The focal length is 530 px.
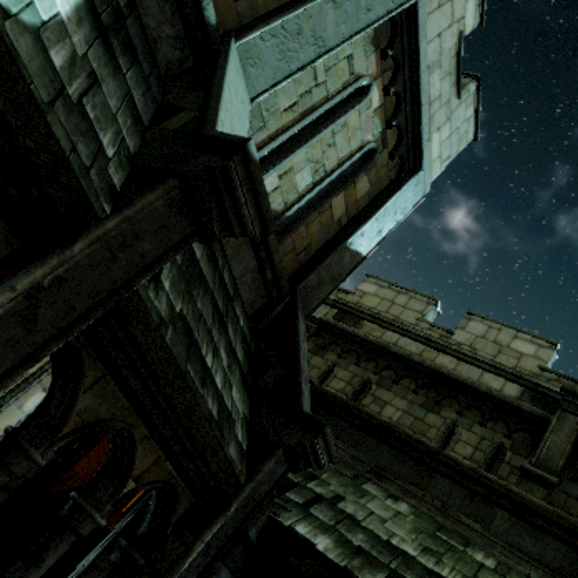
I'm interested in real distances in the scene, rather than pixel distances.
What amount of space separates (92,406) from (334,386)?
8870mm

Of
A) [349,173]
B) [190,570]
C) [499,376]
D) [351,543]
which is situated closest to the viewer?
[190,570]

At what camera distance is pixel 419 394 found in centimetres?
1171

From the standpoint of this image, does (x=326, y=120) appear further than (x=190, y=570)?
Yes

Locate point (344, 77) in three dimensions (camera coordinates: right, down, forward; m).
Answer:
(0.74, -2.73, 6.89)

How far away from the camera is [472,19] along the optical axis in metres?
8.53

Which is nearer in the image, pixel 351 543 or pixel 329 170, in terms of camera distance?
pixel 351 543

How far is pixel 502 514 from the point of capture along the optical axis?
6422 millimetres

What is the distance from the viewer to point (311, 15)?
5736 mm

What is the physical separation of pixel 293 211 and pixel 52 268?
13.9 ft

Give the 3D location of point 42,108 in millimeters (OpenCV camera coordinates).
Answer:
(-1218, -894, 2751)

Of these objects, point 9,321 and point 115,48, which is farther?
point 115,48

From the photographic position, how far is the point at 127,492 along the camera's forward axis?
4.54 metres

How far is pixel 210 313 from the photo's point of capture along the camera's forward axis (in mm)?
5035

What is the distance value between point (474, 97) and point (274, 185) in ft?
17.0

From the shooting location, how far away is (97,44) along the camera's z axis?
3.50 metres

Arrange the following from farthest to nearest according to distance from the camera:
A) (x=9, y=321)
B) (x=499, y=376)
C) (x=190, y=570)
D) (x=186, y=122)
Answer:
(x=499, y=376)
(x=190, y=570)
(x=186, y=122)
(x=9, y=321)

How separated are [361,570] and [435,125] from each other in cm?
685

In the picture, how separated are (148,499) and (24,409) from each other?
8.23 metres

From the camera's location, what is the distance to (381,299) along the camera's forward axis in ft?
45.4

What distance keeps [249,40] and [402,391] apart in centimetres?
868

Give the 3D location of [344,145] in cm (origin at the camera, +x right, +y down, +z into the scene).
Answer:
(79, -198, 736)

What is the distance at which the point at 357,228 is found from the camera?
25.7 feet
